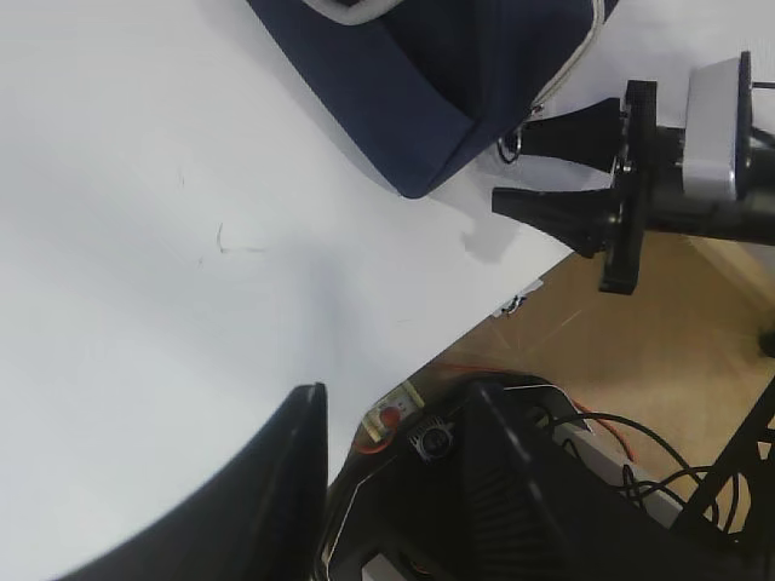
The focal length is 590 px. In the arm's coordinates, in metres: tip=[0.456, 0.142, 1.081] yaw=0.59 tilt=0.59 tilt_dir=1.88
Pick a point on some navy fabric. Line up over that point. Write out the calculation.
Navy fabric: at (429, 81)
Going straight down, the gripper lands at: (311, 401)
Error right in the picture: about 0.051 m
Error up in the picture: about 0.177 m
Picture right, in the arm's axes = (cos(yaw), sin(yaw)) = (cos(0.59), sin(0.59)) = (0.831, 0.556)
Picture up, in the arm's axes = (-sin(yaw), cos(yaw)) = (-0.556, 0.831)
Move = error right * picture right + error up * picture up = 0.051 * (0.831, 0.556) + 0.177 * (-0.556, 0.831) = (-0.056, 0.175) m
New position = tip + move = (0.456, 0.142) + (-0.056, 0.175) = (0.400, 0.317) m
Length of the move = sqrt((-0.056)^2 + 0.175^2) = 0.184 m
Lined up already (within 0.02 m)? 0.184 >= 0.02, so no
